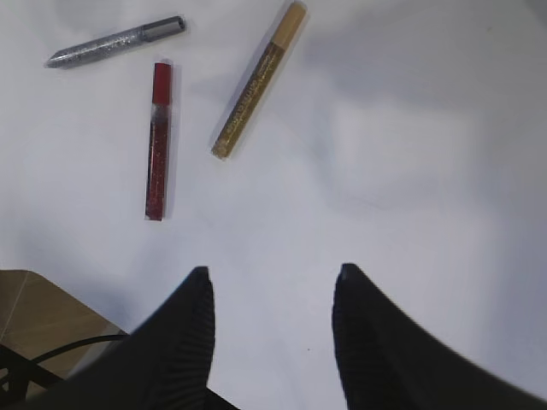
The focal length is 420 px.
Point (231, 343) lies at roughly 36 centimetres from the camera.
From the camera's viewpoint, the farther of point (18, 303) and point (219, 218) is point (18, 303).
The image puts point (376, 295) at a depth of 10 centimetres.
